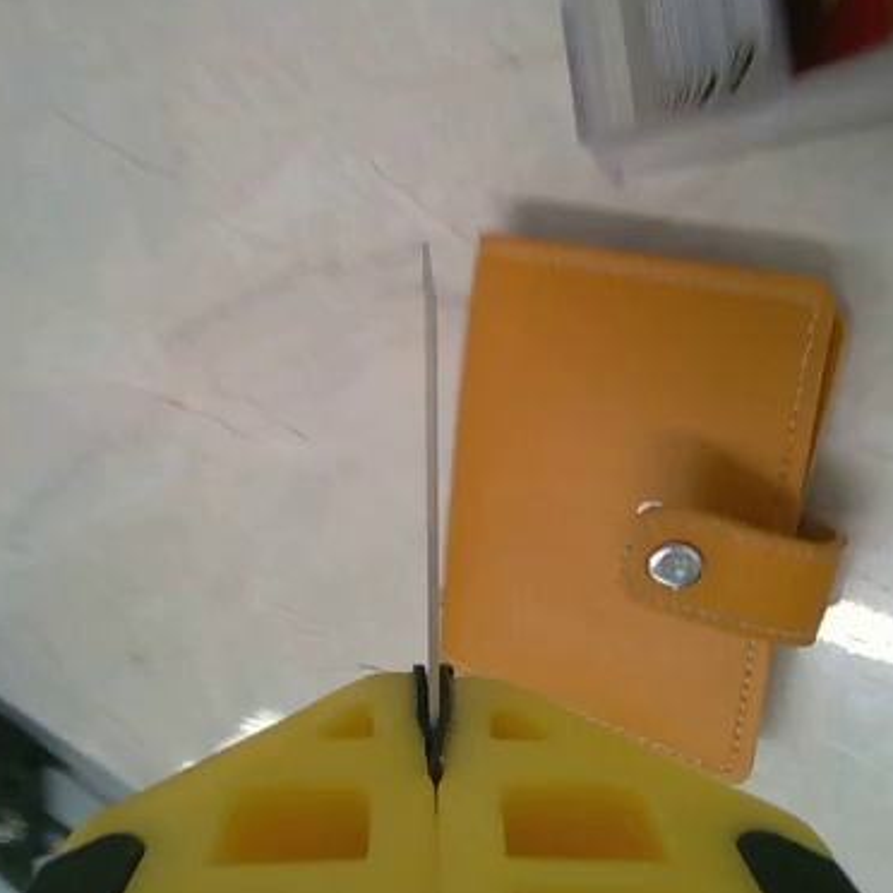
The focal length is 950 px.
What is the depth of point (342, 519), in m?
0.259
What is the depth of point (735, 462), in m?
0.181
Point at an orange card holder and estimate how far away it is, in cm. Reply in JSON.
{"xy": [637, 558], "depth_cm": 17.6}
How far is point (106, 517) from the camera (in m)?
0.321
